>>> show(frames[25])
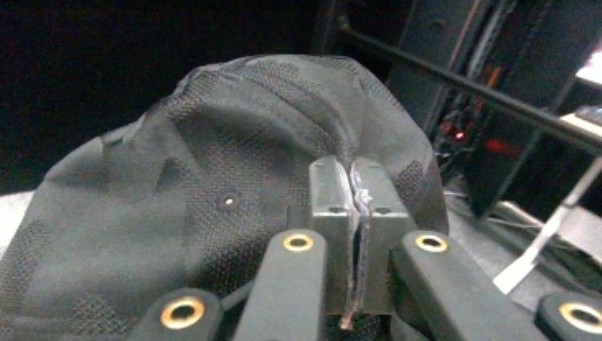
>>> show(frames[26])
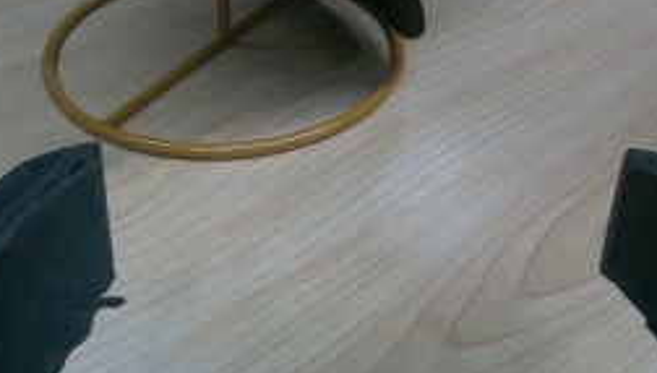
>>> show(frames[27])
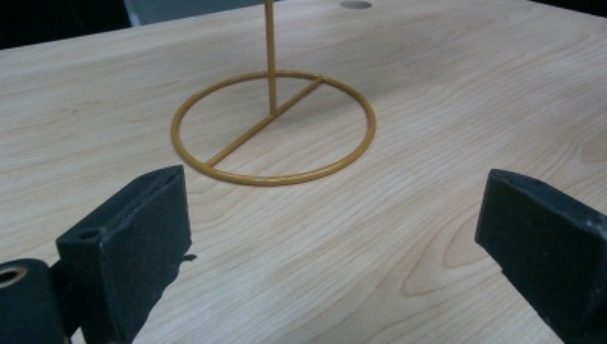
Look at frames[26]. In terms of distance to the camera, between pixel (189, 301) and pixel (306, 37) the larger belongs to pixel (306, 37).
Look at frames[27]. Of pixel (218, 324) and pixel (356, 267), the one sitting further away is pixel (356, 267).
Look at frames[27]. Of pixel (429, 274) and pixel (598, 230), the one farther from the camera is pixel (429, 274).
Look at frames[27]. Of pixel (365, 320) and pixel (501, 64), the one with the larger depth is pixel (501, 64).
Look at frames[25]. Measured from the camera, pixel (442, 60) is 4.2 ft away.
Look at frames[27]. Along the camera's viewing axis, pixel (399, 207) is 0.6 ft out.
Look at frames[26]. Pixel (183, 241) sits 0.6 ft from the camera.
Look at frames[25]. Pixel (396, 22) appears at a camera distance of 4.4 ft.
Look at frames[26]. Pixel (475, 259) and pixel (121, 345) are 0.3 ft apart.
